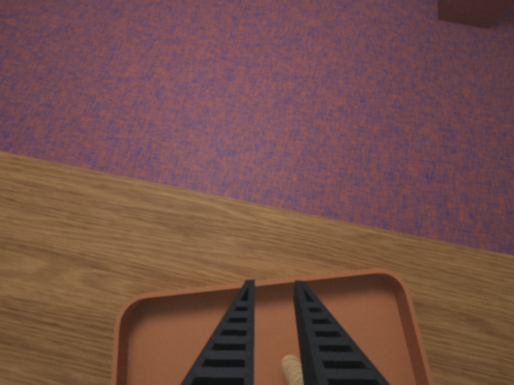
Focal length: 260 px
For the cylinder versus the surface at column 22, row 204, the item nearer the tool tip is the cylinder.
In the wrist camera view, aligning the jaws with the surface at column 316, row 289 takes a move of two inches to the right and three inches down.
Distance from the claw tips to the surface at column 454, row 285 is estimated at nine inches.
